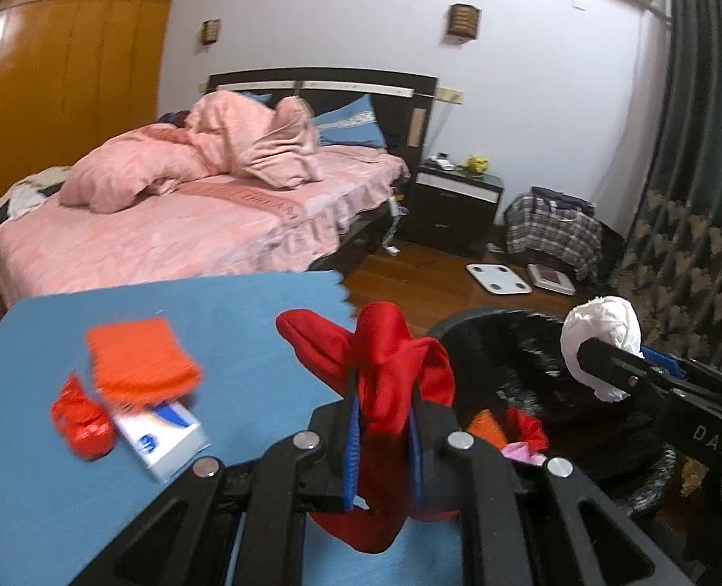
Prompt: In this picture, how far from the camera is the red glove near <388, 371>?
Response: About 10.1 centimetres

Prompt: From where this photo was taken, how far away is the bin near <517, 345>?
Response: About 43.7 centimetres

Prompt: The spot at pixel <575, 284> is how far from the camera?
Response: About 170.0 centimetres

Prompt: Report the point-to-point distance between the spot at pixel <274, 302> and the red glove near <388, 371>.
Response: About 33.1 centimetres

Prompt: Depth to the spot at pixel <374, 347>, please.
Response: About 10.9 centimetres

